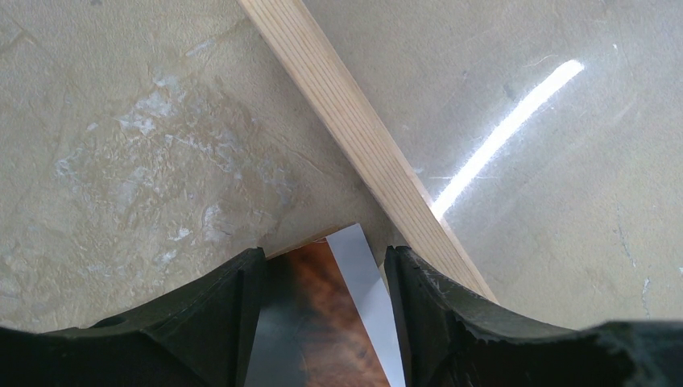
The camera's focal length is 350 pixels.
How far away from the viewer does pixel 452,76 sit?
Around 14.4cm.
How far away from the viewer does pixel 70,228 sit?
Around 14.3cm.
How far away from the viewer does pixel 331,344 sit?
Around 15.7cm.
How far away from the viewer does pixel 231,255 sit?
Around 15.2cm.
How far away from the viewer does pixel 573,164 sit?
Around 15.8cm.
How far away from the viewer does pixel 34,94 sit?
Around 13.0cm.
